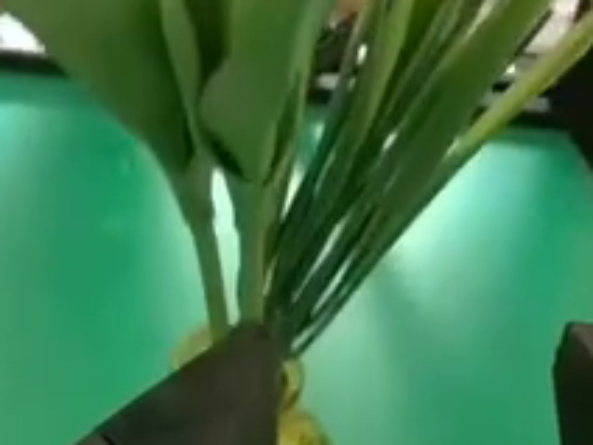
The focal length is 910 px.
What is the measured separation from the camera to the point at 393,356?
0.474 metres

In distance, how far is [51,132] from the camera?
2.069ft

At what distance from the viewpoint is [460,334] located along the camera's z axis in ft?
1.638

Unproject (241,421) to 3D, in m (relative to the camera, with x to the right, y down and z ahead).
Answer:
(-0.005, 0.018, 0.081)

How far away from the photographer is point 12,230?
52.1 cm

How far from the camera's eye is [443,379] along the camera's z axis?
46.4 cm

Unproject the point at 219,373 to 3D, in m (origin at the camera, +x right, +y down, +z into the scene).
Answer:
(-0.008, 0.015, 0.091)

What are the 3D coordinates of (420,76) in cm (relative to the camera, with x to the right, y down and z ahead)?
(2.1, -2.5, 15.4)

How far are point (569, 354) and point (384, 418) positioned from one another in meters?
0.343

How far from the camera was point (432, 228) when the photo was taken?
597 mm

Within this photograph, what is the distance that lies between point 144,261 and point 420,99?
1.242ft

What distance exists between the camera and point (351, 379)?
0.454 metres

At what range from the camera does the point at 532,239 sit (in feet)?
1.977

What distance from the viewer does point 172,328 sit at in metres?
0.466
